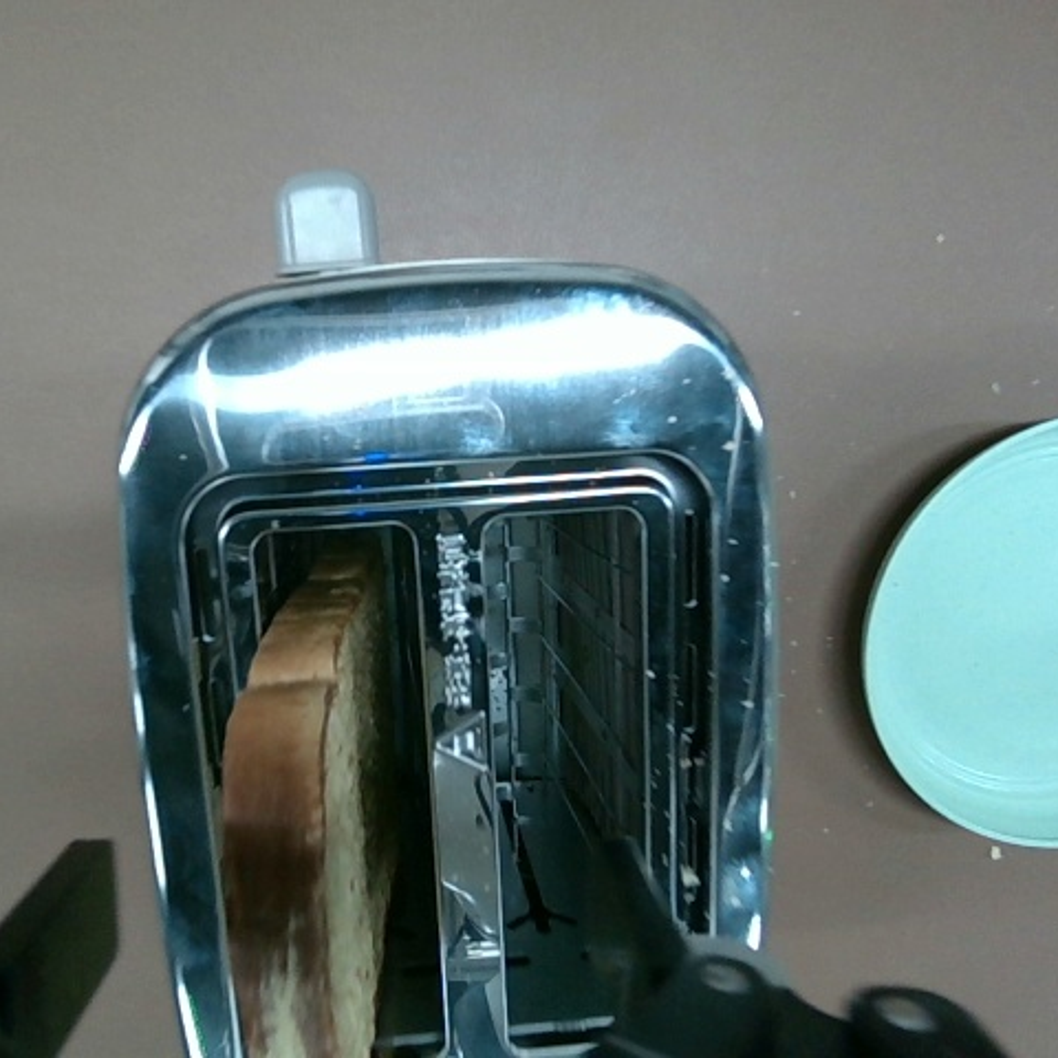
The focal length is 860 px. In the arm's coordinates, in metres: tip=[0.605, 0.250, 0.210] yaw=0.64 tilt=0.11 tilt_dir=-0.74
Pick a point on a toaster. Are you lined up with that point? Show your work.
Toaster: pixel (536, 430)
Going straight down, the gripper lands at: (355, 851)
Error right in the image ≈ 0.040 m
Error up in the image ≈ 0.079 m
Image right, in the arm's axes = (cos(yaw), sin(yaw)) = (cos(0.64), sin(0.64)) = (0.802, 0.597)
Image up, in the arm's axes = (-sin(yaw), cos(yaw)) = (-0.597, 0.802)
Move = error right × image right + error up × image up = 0.040 × (0.802, 0.597) + 0.079 × (-0.597, 0.802) = (-0.015, 0.087) m
Goal = tip + move = (0.605, 0.250) + (-0.015, 0.087) = (0.590, 0.337) m
Length of the move = √((-0.015)² + 0.087²) = 0.088 m
Lined up (within 0.02 m)? 0.088 ≥ 0.02, so no
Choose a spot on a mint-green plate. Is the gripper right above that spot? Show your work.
Mint-green plate: pixel (986, 622)
Going straight down, the gripper lands at: (355, 851)
Error right in the image ≈ 0.277 m
Error up in the image ≈ -0.026 m (as if seen from straight overhead; perspective puts the point's pixel above the landing spot)
Image right, in the arm's axes = (cos(yaw), sin(yaw)) = (cos(0.64), sin(0.64)) = (0.802, 0.597)
Image up, in the arm's axes = (-sin(yaw), cos(yaw)) = (-0.597, 0.802)
Move = error right × image right + error up × image up = 0.277 × (0.802, 0.597) + (-0.026) × (-0.597, 0.802) = (0.238, 0.145) m
Goal = tip + move = (0.605, 0.250) + (0.238, 0.145) = (0.843, 0.395) m
Length of the move = √(0.238² + 0.145²) = 0.279 m
Lined up (within 0.02 m)? 0.279 ≥ 0.02, so no
